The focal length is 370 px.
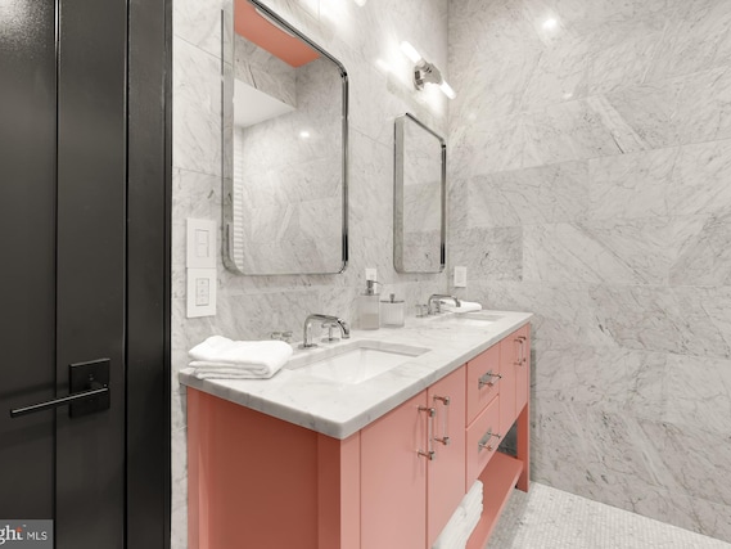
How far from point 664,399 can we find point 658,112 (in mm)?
1331

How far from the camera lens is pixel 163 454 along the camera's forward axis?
3.01 ft

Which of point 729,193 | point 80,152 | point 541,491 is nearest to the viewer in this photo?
point 80,152

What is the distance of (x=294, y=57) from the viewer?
1.25 m

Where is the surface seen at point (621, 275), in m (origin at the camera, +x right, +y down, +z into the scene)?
(1.25, 0.01, 1.78)

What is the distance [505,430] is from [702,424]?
92 centimetres

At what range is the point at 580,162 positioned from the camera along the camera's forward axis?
1878mm

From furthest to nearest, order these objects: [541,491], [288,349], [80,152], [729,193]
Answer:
[541,491], [729,193], [288,349], [80,152]

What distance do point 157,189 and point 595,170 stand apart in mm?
1925

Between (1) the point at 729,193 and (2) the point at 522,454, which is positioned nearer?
(1) the point at 729,193

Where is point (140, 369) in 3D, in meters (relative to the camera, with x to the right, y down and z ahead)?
(-0.52, 0.22, 0.87)

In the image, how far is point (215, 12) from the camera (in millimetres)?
1030

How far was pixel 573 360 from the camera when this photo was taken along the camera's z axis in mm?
1920

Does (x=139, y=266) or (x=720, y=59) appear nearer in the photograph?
(x=139, y=266)

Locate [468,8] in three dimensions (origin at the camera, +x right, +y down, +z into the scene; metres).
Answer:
(0.62, -1.61, 2.24)

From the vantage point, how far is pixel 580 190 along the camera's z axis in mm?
1878

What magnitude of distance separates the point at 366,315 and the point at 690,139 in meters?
1.64

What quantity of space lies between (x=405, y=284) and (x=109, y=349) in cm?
132

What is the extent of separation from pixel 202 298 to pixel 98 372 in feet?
0.89

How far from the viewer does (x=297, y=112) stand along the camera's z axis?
1279 millimetres

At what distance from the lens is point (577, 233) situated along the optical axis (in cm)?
189

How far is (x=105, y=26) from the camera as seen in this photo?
81 centimetres

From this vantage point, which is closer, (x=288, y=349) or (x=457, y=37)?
(x=288, y=349)
